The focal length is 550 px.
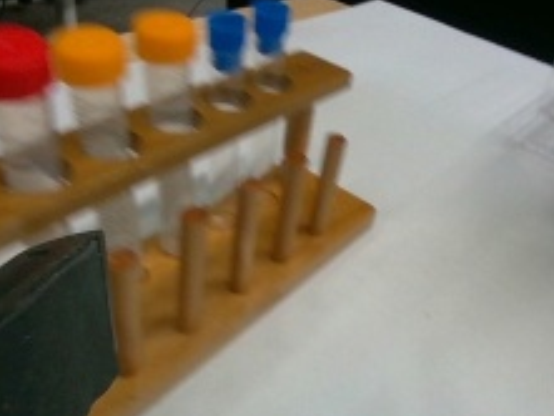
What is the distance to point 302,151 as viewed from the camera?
1.001 ft

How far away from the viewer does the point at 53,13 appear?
2.130 m

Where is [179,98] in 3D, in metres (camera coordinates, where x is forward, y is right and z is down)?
(0.207, -0.035, -0.040)

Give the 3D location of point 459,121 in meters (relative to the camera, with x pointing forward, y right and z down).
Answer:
(0.452, 0.155, -0.073)

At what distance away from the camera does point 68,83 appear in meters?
0.173

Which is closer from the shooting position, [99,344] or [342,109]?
[99,344]

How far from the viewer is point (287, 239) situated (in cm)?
25.7

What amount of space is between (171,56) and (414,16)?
0.548m

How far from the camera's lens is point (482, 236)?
1.068 feet

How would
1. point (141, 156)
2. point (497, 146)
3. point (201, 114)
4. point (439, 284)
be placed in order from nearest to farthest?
point (141, 156)
point (201, 114)
point (439, 284)
point (497, 146)

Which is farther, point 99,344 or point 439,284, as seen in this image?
point 439,284

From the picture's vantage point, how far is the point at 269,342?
0.245m

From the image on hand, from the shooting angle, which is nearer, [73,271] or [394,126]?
[73,271]

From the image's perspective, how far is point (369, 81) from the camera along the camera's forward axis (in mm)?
495

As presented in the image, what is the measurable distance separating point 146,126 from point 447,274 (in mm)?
178

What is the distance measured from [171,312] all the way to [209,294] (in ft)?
0.062

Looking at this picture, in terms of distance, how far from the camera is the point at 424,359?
0.245 metres

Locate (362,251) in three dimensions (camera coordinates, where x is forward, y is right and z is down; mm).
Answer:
(302, 48, 25)

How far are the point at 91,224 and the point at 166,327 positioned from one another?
0.320ft

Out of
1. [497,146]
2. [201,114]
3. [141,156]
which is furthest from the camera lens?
[497,146]

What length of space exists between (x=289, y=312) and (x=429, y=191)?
0.496ft

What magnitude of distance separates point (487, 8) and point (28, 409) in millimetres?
1227

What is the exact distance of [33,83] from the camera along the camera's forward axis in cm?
15.4
